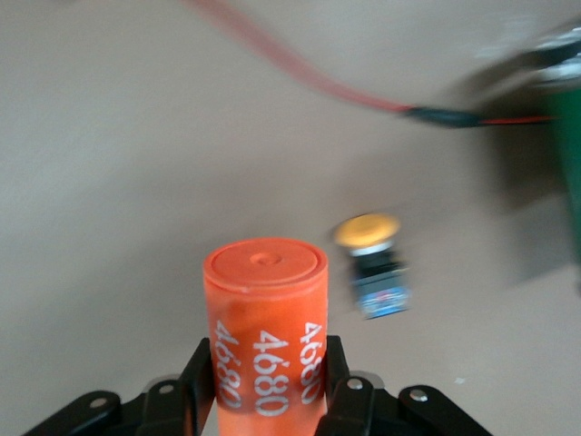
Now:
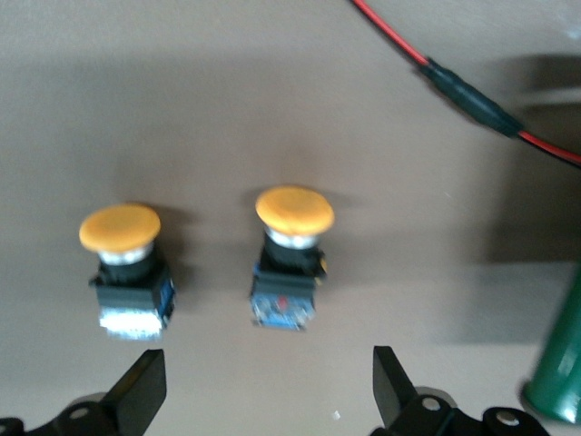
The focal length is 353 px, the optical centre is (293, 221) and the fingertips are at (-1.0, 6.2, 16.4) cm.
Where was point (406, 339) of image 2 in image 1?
[484, 292]
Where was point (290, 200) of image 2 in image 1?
[360, 225]
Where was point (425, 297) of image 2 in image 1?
[483, 255]
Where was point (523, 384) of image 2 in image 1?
[579, 284]
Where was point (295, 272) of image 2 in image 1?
[383, 270]
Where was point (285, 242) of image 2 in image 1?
[370, 251]
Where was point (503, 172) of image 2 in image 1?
[487, 147]
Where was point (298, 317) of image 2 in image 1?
[397, 301]
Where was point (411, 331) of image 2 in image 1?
[485, 284]
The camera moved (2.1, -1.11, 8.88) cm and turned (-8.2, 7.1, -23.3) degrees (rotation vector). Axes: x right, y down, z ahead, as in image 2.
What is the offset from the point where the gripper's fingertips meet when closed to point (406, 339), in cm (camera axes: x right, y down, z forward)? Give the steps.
Match in image 1: (484, 292)
Lens distortion: small
With the camera's turn undone = (484, 292) rotated by (8.2, -7.1, 23.3) degrees = (397, 295)
Disparity in y = 295 - 339 = -44 px
Pixels from centre = 295 - 221 = 74 px
Depth = (focal length * move down - pixels from centre * move ahead) / disparity = (353 * (-1.11) - 74 * 8.88) / (-44) = (-391.83 - 657.12) / (-44) = -1048.95 / (-44) = 23.8 cm
Right of the camera = (x - centre x) * depth / focal length = (406 - 293) * 23.8 / 353 = 7.6 cm
Down from the camera = (y - centre y) * depth / focal length = (339 - 221) * 23.8 / 353 = 8.0 cm
From the fingertips = (right, down, depth) - fingertips = (7.6, 8.0, 23.8) - (-1.0, 6.2, 16.4) = (8.6, 1.8, 7.4) cm
Is that point where the fingertips would close? no
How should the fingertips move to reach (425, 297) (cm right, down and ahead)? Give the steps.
Match in image 1: (483, 255)
Lens distortion: small
With the camera's turn undone = (483, 255) rotated by (8.2, -7.1, 23.3) degrees = (412, 264)
Disparity in y = 264 - 297 = -33 px
Pixels from centre = 264 - 221 = 43 px
Depth = (focal length * move down - pixels from centre * move ahead) / disparity = (353 * (-1.11) - 43 * 8.88) / (-33) = (-391.83 - 381.84) / (-33) = -773.67 / (-33) = 23.4 cm
Right of the camera = (x - centre x) * depth / focal length = (425 - 293) * 23.4 / 353 = 8.8 cm
Down from the camera = (y - centre y) * depth / focal length = (297 - 221) * 23.4 / 353 = 5.0 cm
From the fingertips = (right, down, depth) - fingertips = (8.8, 5.0, 23.4) - (-1.0, 6.2, 16.4) = (9.8, -1.2, 7.0) cm
Is that point where the fingertips would close? no
